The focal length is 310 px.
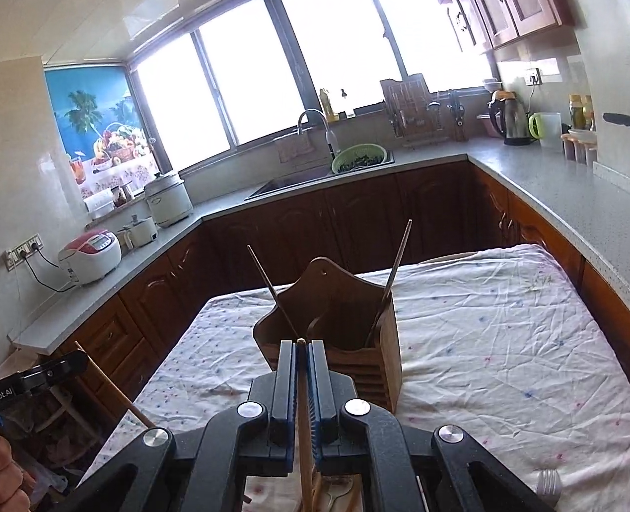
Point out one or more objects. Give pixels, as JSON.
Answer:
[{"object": "fork", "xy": [548, 480]}]

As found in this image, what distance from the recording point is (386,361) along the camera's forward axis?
0.29m

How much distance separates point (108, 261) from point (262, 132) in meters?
1.44

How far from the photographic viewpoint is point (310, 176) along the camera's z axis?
1.76m

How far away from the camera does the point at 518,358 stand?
1.056 feet

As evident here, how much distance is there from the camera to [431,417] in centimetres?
30.2

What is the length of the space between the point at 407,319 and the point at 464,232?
1065mm

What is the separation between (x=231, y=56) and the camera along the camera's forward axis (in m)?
1.88

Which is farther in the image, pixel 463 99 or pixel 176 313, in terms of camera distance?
pixel 463 99

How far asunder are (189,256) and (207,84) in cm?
142.4

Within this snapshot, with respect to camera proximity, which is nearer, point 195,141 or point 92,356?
point 92,356

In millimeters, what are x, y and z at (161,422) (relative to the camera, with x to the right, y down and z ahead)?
(-246, 268, 396)

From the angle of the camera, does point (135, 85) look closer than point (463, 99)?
No

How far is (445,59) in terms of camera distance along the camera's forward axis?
5.211 ft

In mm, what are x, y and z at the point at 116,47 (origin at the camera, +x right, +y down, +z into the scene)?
(-1537, -1696, 1622)

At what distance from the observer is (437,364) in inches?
14.66

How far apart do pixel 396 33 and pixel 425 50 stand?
21.8 cm

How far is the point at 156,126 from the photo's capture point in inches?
86.46
